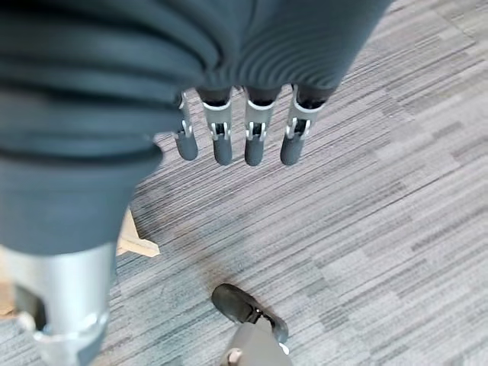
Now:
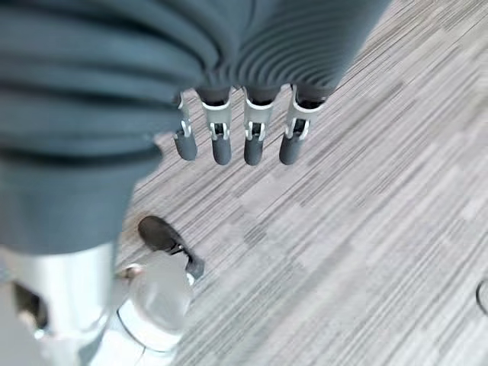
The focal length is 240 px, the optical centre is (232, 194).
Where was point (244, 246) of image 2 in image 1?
[320, 326]
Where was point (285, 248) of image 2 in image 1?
[371, 346]
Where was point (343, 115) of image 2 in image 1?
[462, 198]
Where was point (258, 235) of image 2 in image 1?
[338, 318]
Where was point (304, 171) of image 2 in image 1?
[406, 255]
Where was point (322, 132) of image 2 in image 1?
[433, 214]
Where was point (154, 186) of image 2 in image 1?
[236, 237]
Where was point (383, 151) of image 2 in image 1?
out of view
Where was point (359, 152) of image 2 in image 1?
[482, 245]
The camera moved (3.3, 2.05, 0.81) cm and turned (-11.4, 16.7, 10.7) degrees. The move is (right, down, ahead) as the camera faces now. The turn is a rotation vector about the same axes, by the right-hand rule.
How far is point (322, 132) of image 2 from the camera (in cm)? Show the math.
Same point in image 1: (433, 214)
Lens distortion: small
Without the rotation = (433, 214) rotated by (11.4, -16.7, -10.7) degrees = (333, 141)
Parallax in x = 333 - 322 = 11 px
Pixels from centre = 333 - 232 = 101 px
Depth = (focal length · move right - pixels from centre · move ahead) / parallax = (240 · 3.3 - 101 · 0.81) / 11 = (792 - 81.81) / 11 = 710.19 / 11 = 64.6 cm
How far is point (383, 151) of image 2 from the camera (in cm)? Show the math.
Same point in image 1: out of view, so can't triangulate
Estimated depth ≈ 66.8 cm
